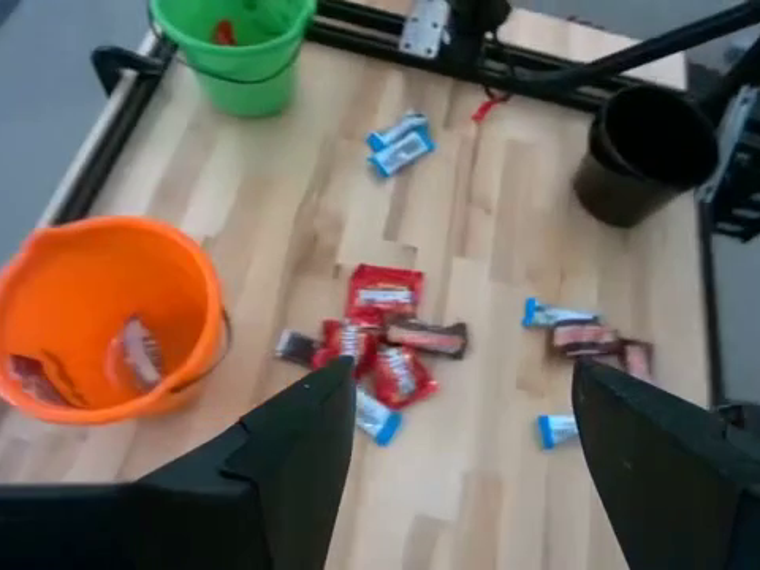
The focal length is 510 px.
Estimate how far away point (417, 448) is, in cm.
51.2
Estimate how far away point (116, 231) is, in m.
0.42
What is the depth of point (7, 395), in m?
0.35
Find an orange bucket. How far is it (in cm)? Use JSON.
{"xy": [110, 271], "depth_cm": 45.2}
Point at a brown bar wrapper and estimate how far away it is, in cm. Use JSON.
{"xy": [434, 339], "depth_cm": 54.0}
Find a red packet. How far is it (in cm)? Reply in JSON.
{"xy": [402, 380], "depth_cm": 51.7}
